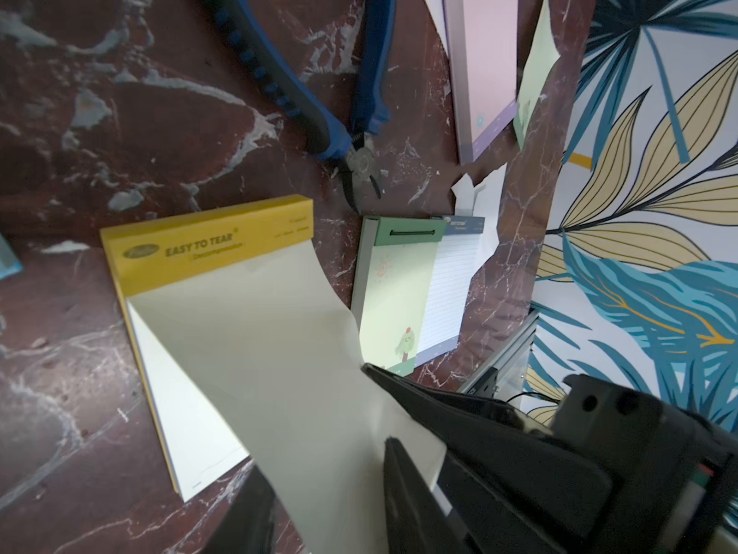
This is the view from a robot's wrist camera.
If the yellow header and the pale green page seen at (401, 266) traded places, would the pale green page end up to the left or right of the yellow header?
left
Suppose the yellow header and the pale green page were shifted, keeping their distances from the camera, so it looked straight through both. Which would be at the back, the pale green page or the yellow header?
the pale green page
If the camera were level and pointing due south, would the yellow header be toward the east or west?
east
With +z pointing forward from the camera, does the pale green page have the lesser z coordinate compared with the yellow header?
no
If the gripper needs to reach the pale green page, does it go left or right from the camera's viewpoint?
right
